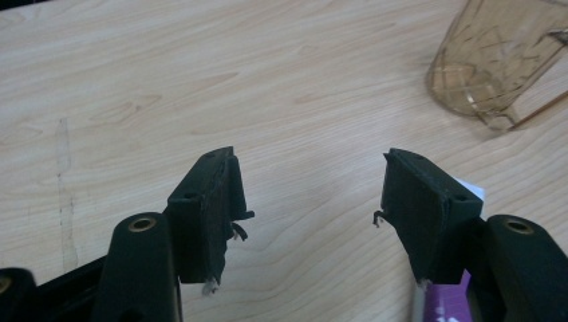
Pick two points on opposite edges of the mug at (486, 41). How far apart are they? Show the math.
Physical size ≈ 7.0 cm
Endpoints: (454, 19), (538, 77)
Apparent size = √((538 - 454)² + (77 - 19)²) = 102 px
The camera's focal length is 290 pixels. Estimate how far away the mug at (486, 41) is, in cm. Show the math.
Depth = focal length · physical size / apparent size = 290 · 7.0 / 102 = 19.9 cm
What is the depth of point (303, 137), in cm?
23.6
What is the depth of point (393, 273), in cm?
18.4
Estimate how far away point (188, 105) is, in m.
0.254
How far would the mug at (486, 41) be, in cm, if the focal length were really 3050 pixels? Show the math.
Depth = focal length · physical size / apparent size = 3050 · 7.0 / 102 = 209.3 cm
